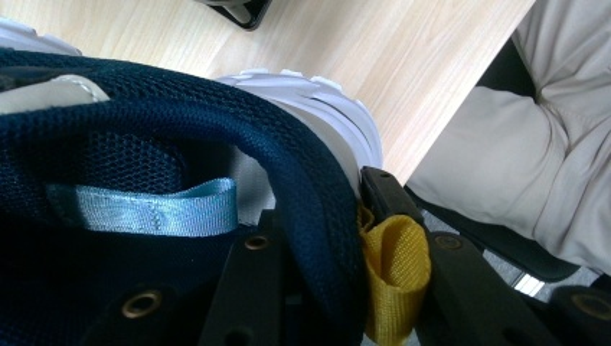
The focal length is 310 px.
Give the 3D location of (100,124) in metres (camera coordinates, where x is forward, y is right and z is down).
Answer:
(0.073, -0.048, -0.011)

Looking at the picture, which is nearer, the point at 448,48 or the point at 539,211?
the point at 448,48

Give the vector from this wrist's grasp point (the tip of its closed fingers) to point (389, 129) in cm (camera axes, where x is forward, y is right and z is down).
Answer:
(25.1, 8.9, -5.7)

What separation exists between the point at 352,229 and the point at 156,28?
361 millimetres

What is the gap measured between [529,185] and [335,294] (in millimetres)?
488

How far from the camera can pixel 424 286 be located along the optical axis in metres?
0.065

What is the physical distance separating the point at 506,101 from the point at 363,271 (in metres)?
0.512

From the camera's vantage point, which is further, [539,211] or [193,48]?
[539,211]

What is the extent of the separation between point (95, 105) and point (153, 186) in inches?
1.11

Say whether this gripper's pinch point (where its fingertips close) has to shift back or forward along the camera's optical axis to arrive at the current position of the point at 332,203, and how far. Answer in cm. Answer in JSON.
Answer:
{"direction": "back", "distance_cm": 3.8}

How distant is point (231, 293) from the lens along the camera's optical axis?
5.8 cm

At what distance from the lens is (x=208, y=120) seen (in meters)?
0.075

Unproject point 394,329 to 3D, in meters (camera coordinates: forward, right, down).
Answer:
(0.068, 0.020, 0.035)

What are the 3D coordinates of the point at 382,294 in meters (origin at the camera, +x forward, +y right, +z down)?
(0.067, 0.017, 0.026)

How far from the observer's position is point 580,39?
0.418 metres

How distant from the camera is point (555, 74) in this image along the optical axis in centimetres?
46.0

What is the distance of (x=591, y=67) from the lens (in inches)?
16.77

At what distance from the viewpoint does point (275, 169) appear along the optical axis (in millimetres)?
76

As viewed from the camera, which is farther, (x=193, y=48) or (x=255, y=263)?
(x=193, y=48)

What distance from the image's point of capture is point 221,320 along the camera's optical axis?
52 mm

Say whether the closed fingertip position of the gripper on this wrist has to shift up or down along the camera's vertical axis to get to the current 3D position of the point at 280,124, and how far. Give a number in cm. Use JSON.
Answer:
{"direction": "up", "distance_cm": 1.9}

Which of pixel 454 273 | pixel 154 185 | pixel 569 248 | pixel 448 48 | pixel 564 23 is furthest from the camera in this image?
pixel 569 248

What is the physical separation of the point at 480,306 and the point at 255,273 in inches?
1.65

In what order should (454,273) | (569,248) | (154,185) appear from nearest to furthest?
(454,273), (154,185), (569,248)

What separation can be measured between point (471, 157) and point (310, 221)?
1.475ft

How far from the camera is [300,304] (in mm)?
73

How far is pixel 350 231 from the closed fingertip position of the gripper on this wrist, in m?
0.039
